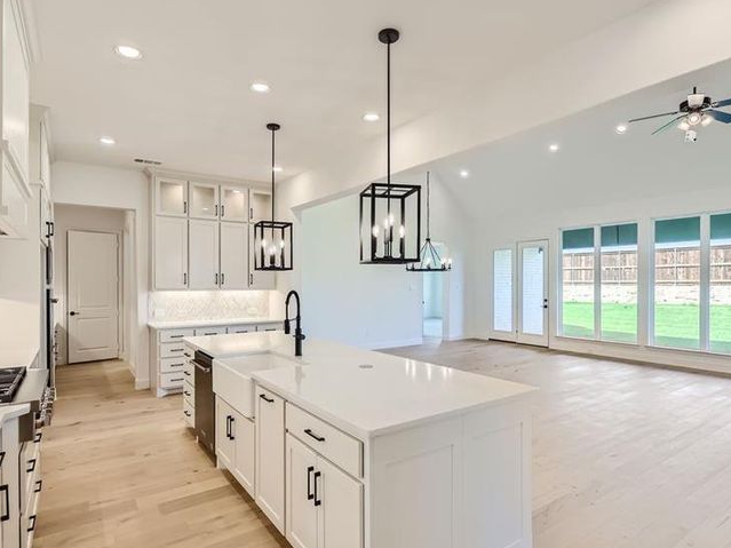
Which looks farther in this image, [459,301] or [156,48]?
[459,301]

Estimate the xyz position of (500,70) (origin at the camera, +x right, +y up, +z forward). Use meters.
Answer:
(0.96, 1.44, 3.10)

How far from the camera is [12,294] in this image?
335 centimetres

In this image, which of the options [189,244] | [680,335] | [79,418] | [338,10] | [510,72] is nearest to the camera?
[338,10]

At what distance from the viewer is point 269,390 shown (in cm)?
235

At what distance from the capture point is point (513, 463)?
2.04m

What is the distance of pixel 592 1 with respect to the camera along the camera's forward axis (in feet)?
7.88

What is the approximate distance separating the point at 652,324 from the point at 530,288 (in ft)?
8.10

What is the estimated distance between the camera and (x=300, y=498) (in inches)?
80.8

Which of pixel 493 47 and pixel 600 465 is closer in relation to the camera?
pixel 493 47

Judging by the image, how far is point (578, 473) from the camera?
321 centimetres

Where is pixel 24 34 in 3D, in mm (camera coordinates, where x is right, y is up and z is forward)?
(-1835, 1283, 2327)

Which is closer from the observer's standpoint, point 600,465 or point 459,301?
point 600,465

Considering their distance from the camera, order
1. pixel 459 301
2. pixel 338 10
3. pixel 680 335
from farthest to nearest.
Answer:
pixel 459 301 → pixel 680 335 → pixel 338 10

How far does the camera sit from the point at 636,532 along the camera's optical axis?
2.46 meters

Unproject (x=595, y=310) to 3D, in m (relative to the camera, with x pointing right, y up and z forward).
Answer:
(4.55, -0.73, 8.52)

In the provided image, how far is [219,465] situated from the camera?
325 cm

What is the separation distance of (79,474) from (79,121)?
3.13 metres

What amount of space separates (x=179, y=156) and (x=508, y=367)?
587 cm

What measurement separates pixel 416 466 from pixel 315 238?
641 cm

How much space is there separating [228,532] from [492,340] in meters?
8.71

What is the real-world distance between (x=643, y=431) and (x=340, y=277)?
215 inches

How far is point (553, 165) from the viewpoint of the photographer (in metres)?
7.96
